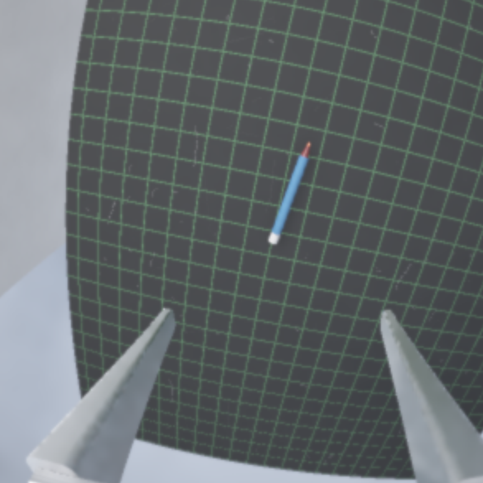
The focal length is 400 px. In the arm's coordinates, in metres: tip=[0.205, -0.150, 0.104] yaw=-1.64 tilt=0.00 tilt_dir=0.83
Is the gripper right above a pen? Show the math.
Pen: at (289, 195)
Going straight down, the gripper lands at: (288, 198)
Offset right in the image: about 0.001 m
Offset up in the image: about 0.003 m
Image right, in the arm's axes = (cos(yaw), sin(yaw)) = (cos(-1.64), sin(-1.64)) = (-0.069, -0.998)
Image up, in the arm's axes = (-sin(yaw), cos(yaw)) = (0.998, -0.069)
Move = offset right * image right + offset up * image up = 0.001 * (-0.069, -0.998) + 0.003 * (0.998, -0.069) = (0.003, -0.001) m
New position = tip + move = (0.205, -0.150) + (0.003, -0.001) = (0.208, -0.151) m
Length of the move = sqrt(0.003^2 + (-0.001)^2) = 0.003 m
Lined up (within 0.02 m)? 0.003 < 0.02, so yes
